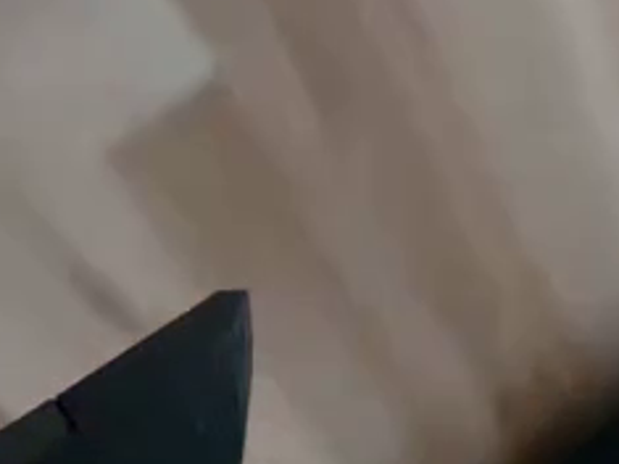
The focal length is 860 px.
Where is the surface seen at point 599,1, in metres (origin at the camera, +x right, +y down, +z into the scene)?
(0.082, -0.065, 0.232)

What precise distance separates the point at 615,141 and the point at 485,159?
48 millimetres

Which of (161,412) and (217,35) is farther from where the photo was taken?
(217,35)

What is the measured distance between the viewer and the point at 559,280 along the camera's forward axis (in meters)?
0.276

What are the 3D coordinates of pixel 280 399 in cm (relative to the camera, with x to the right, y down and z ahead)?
(-0.8, 4.7, 24.9)

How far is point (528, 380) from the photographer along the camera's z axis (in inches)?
11.46

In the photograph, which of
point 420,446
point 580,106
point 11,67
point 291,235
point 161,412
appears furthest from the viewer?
point 420,446

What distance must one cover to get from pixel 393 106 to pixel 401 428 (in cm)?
11.0

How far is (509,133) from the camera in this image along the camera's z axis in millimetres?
240

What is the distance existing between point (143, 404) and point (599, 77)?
205mm

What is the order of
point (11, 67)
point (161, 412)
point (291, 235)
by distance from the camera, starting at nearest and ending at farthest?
point (161, 412) < point (11, 67) < point (291, 235)

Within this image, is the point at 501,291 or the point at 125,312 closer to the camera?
the point at 125,312

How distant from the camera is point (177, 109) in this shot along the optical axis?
7.76 inches

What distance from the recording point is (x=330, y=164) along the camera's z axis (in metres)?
0.221

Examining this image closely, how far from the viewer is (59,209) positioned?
0.646ft

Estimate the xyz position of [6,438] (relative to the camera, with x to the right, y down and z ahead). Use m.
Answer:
(-0.024, 0.016, 0.070)

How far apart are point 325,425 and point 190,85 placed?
0.382 ft

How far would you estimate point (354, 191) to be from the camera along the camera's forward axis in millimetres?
227

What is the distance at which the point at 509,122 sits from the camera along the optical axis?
238 mm

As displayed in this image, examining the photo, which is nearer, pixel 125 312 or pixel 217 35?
pixel 217 35

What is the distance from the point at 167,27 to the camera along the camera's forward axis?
188 mm

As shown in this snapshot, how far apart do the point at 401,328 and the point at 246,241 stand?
2.45 inches
